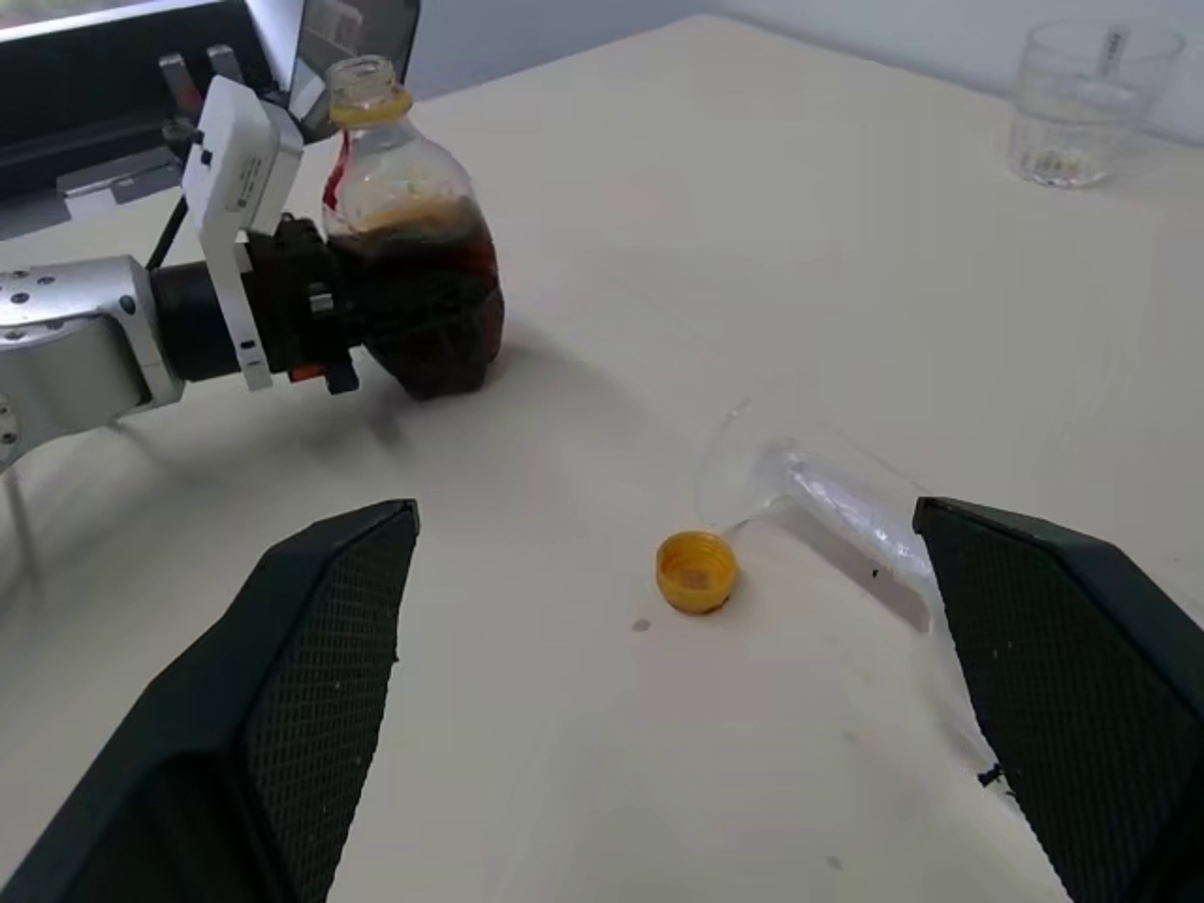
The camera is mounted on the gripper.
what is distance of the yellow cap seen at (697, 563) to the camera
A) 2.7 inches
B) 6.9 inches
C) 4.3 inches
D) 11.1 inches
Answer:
D) 11.1 inches
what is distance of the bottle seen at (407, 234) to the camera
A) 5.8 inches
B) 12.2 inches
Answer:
B) 12.2 inches
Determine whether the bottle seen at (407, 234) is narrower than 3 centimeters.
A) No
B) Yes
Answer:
A) No
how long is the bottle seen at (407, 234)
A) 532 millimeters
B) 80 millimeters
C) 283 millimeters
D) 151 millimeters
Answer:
D) 151 millimeters
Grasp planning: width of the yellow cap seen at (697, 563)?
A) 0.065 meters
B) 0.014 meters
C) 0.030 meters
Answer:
C) 0.030 meters
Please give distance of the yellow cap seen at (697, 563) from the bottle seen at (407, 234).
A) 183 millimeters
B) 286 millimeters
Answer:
A) 183 millimeters
